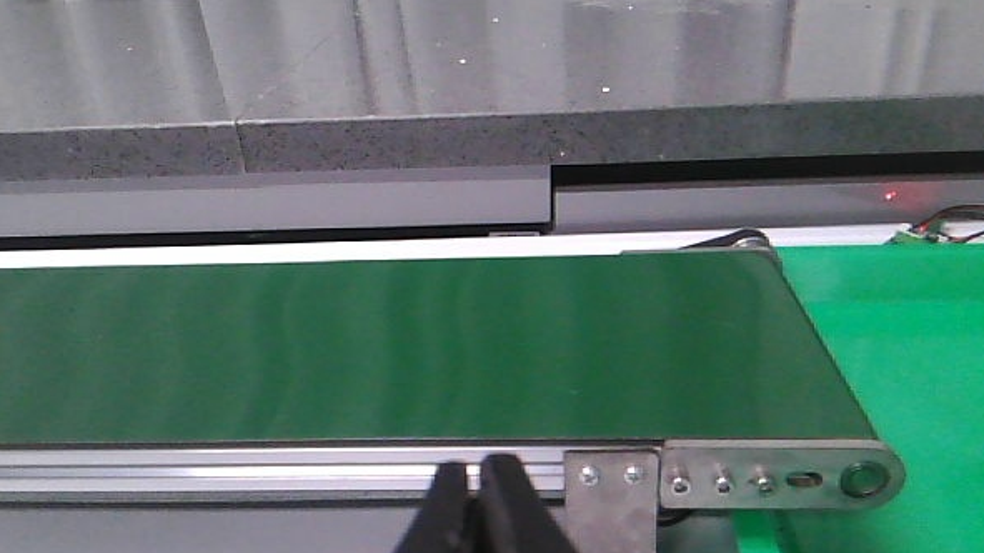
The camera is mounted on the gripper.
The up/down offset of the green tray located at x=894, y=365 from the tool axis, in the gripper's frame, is 0.116m down.
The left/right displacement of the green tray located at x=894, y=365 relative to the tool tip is 0.219m right.
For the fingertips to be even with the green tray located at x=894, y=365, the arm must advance 0.301m.
